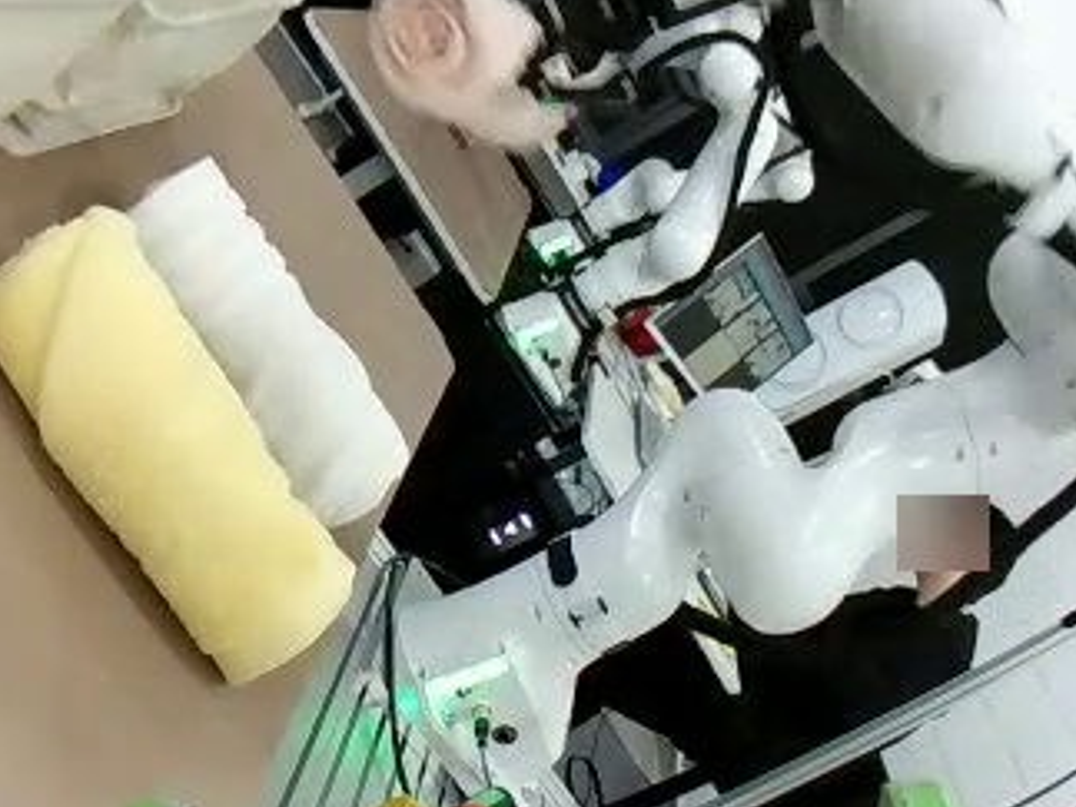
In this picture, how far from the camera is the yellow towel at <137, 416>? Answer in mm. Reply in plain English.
Measured from the camera, the yellow towel at <137, 416> is 485 millimeters away.
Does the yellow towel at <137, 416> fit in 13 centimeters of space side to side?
Yes.
